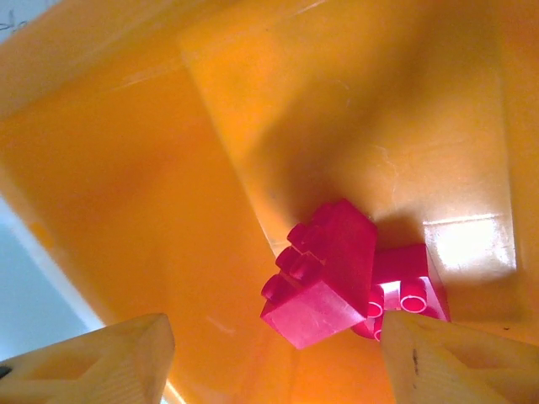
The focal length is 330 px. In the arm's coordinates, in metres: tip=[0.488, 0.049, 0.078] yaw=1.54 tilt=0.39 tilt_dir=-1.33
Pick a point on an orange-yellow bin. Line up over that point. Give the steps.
Orange-yellow bin: at (126, 168)
Going straight down, the gripper lands at: (294, 286)
Error right in the picture ≈ -0.052 m
Error up in the picture ≈ 0.036 m
Picture right, in the arm's axes = (cos(yaw), sin(yaw)) = (cos(1.54), sin(1.54)) = (0.031, 1.000)
Picture up, in the arm's axes = (-sin(yaw), cos(yaw)) = (-1.000, 0.031)
Move = error right × picture right + error up × picture up = -0.052 × (0.031, 1.000) + 0.036 × (-1.000, 0.031) = (-0.038, -0.051) m
Target = tip + move = (0.488, 0.049) + (-0.038, -0.051) = (0.450, -0.002) m
Length of the move = √((-0.038)² + (-0.051)²) = 0.064 m
Lined up already (within 0.02 m)? 0.064 ≥ 0.02, so no
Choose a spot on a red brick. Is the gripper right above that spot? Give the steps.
Red brick: at (330, 271)
Going straight down, the gripper lands at: (294, 286)
Error right in the picture ≈ 0.010 m
Error up in the picture ≈ 0.005 m
Picture right, in the arm's axes = (cos(yaw), sin(yaw)) = (cos(1.54), sin(1.54)) = (0.031, 1.000)
Picture up, in the arm's axes = (-sin(yaw), cos(yaw)) = (-1.000, 0.031)
Move = error right × picture right + error up × picture up = 0.010 × (0.031, 1.000) + 0.005 × (-1.000, 0.031) = (-0.005, 0.010) m
Target = tip + move = (0.488, 0.049) + (-0.005, 0.010) = (0.483, 0.059) m
Length of the move = √((-0.005)² + 0.010²) = 0.011 m
Lined up (within 0.02 m)? 0.011 < 0.02, so yes
